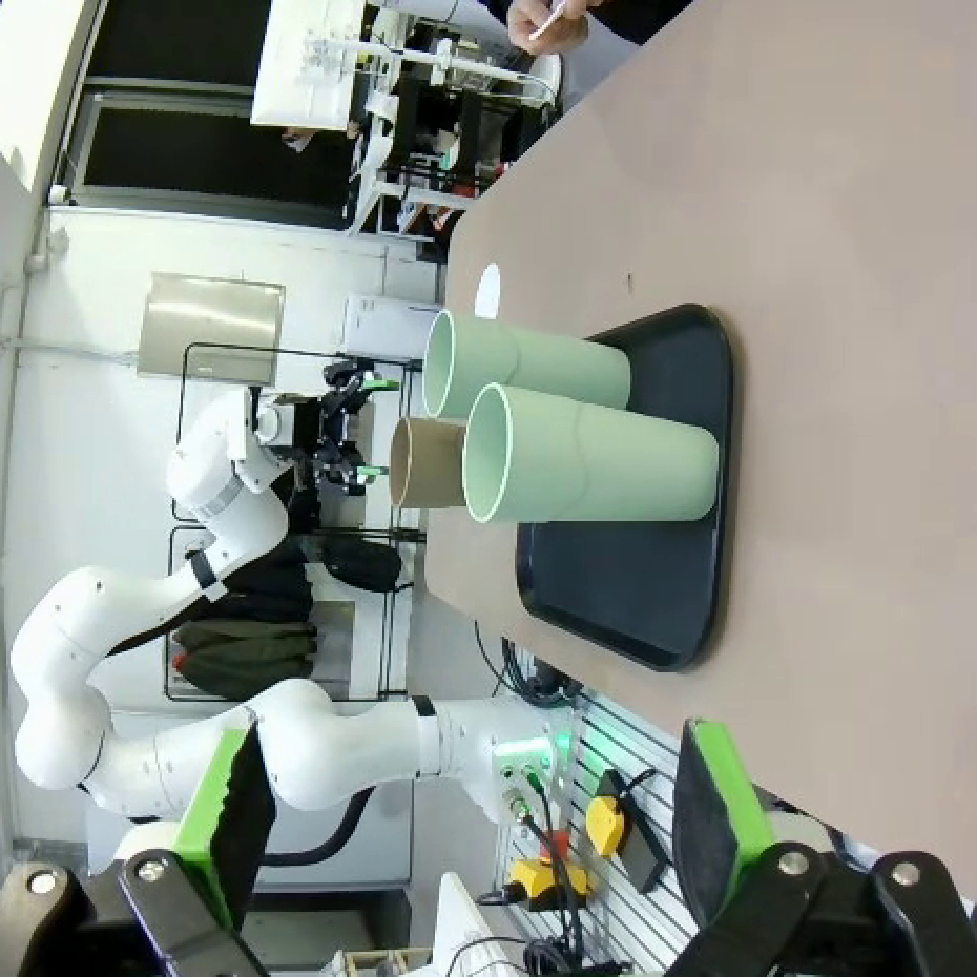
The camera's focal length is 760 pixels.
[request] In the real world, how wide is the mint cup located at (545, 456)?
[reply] 7.2cm
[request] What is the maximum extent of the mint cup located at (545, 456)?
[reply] 17.3cm
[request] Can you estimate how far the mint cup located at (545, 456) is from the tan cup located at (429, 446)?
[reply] 23.4cm
